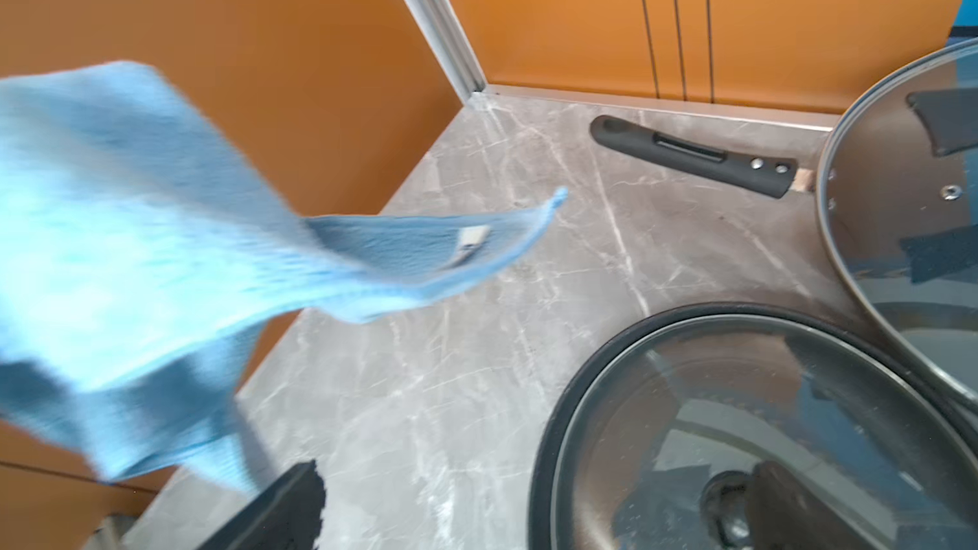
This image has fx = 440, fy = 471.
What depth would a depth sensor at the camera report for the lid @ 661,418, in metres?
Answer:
0.34
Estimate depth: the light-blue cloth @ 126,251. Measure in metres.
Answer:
0.09
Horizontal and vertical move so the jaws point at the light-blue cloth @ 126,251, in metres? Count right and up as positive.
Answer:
[-0.09, 0.04]
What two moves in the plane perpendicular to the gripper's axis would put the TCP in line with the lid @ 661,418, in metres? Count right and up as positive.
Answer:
[0.10, -0.18]
